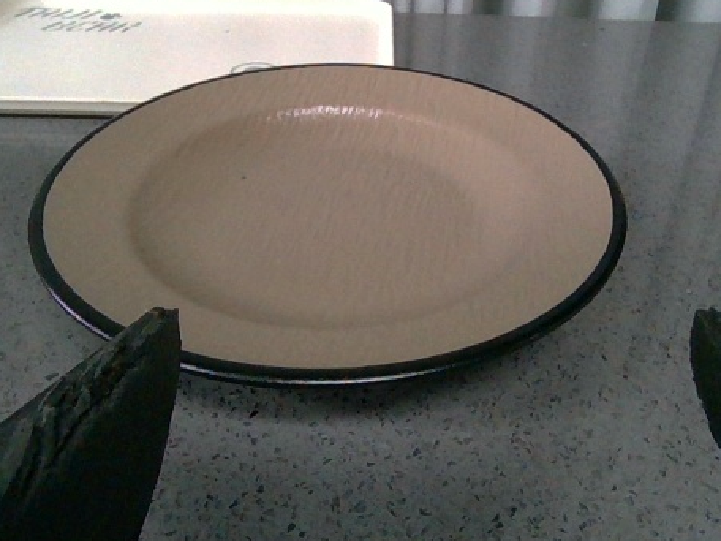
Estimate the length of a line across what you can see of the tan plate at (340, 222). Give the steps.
Physical size: about 20.7 cm
Edge pixels: (30, 233), (623, 215)
Size in pixels = sqrt((623 - 30)^2 + (233 - 215)^2) = 593 px
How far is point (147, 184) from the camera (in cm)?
26.3
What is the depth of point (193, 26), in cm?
57.6
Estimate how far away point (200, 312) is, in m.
0.19
